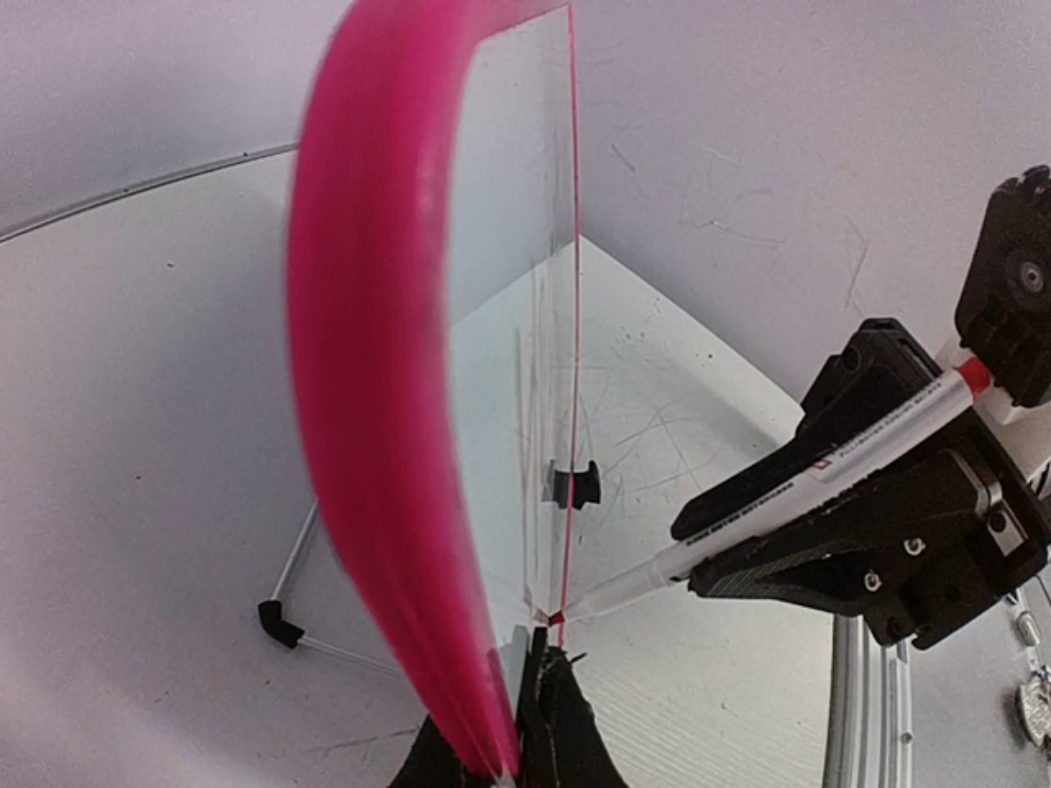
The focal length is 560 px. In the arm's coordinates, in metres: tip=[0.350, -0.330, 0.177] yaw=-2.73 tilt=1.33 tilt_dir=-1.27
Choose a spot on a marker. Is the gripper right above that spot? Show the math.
Marker: at (950, 394)
Going straight down, the gripper lands at: (343, 776)
Gap right in the image ≈ 0.082 m
Gap up in the image ≈ 0.041 m
Image right, in the arm's axes = (cos(yaw), sin(yaw)) = (cos(-2.73), sin(-2.73)) = (-0.916, -0.400)
Image up, in the arm's axes = (-sin(yaw), cos(yaw)) = (0.400, -0.916)
Move = gap right × image right + gap up × image up = 0.082 × (-0.916, -0.400) + 0.041 × (0.400, -0.916) = (-0.059, -0.070) m
New position = tip + move = (0.350, -0.330) + (-0.059, -0.070) = (0.291, -0.400) m
Length of the move = √((-0.059)² + (-0.070)²) = 0.092 m
Lined up (within 0.02 m)? 0.092 ≥ 0.02, so no
